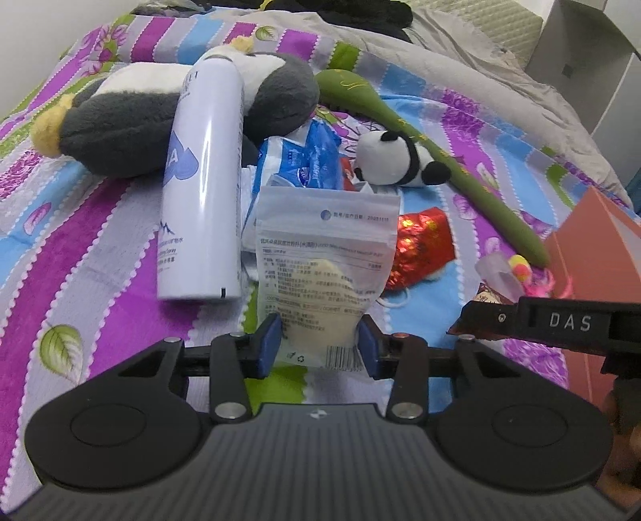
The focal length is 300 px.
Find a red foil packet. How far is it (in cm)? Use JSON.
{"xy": [424, 243], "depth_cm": 23.7}
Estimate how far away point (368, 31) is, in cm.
59.1
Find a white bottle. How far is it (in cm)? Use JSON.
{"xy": [199, 234], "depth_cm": 17.4}
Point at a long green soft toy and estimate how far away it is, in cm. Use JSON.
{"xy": [343, 89], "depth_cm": 40.5}
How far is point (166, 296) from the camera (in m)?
0.165
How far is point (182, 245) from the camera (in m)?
0.170
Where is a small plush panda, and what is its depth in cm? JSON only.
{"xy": [388, 158], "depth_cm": 28.6}
